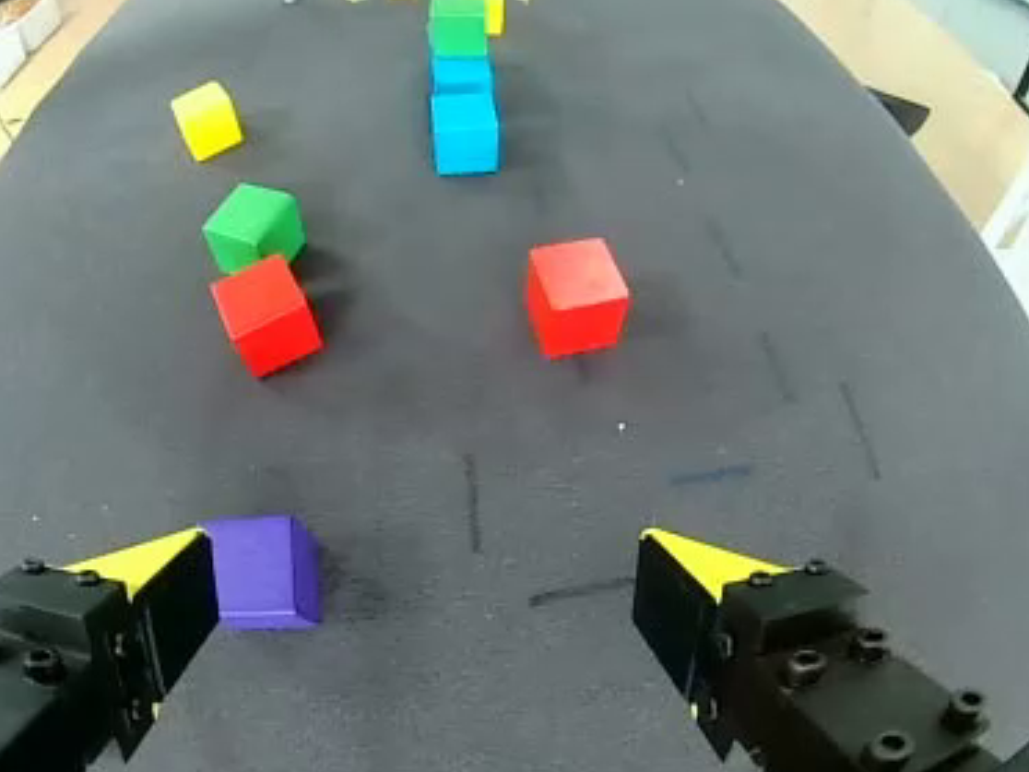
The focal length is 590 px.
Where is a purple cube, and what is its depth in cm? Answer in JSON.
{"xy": [266, 554], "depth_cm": 15.1}
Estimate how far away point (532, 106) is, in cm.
31.8
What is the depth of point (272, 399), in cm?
21.6
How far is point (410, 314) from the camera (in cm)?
23.7
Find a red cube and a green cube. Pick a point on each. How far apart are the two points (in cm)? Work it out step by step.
Red cube: pixel (579, 300), depth ≈ 19.9 cm
Green cube: pixel (253, 228), depth ≈ 22.8 cm
Offset across the image ≈ 12.9 cm
Depth offset = 22.8 − 19.9 = 2.9 cm
Distance = √(offset across the image² + depth offset²) = √(12.9² + 2.9²) = 13.2 cm
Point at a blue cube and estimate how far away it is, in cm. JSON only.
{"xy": [463, 120], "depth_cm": 26.5}
